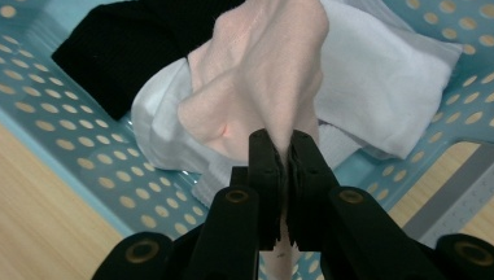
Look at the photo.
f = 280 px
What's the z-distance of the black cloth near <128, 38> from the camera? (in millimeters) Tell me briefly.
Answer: That's 204 mm.
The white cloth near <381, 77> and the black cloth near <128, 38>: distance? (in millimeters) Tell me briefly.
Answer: They're about 176 mm apart.
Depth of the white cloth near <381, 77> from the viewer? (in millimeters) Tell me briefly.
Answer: The depth is 173 mm.
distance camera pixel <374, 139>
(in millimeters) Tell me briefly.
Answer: Pixel <374, 139> sits about 177 mm away.
